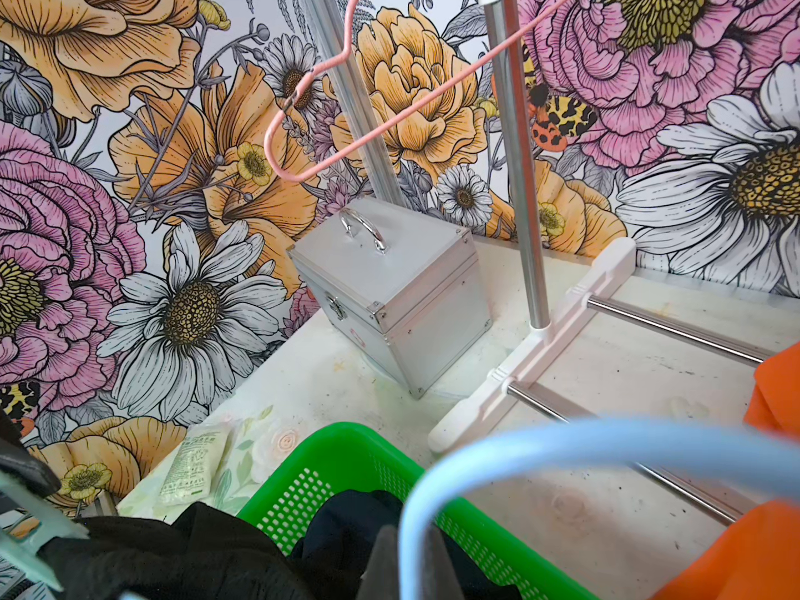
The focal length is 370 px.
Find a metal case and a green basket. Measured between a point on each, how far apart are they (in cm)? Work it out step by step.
Metal case: pixel (403, 298), depth ≈ 42.4 cm
Green basket: pixel (343, 458), depth ≈ 41.5 cm
Offset across the image ≈ 17.9 cm
Depth offset = 42.4 - 41.5 = 0.9 cm
Distance = √(offset across the image² + depth offset²) = √(17.9² + 0.9²) = 17.9 cm
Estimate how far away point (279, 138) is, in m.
0.632
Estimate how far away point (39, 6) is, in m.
0.412
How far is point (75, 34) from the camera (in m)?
0.436
